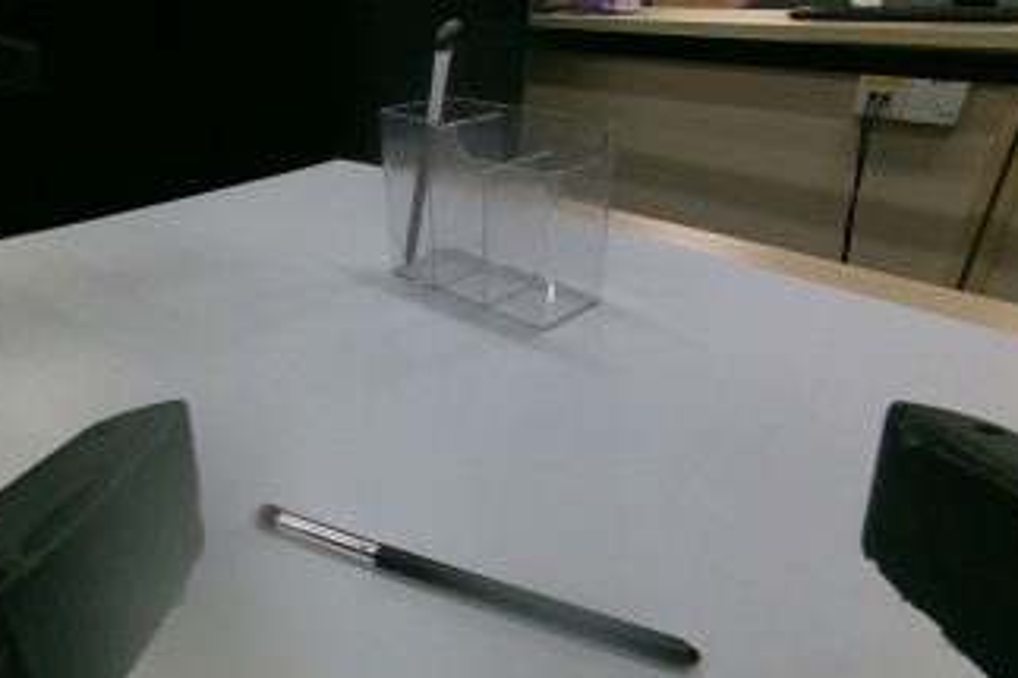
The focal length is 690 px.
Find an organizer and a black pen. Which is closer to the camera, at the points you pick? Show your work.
Organizer: pixel (499, 171), depth ≈ 34.3 cm
Black pen: pixel (663, 648), depth ≈ 19.4 cm
Depths: 19.4 < 34.3
Closer to the camera: black pen
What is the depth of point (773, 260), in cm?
50.9
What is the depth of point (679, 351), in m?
0.35
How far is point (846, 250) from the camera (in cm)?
136.9
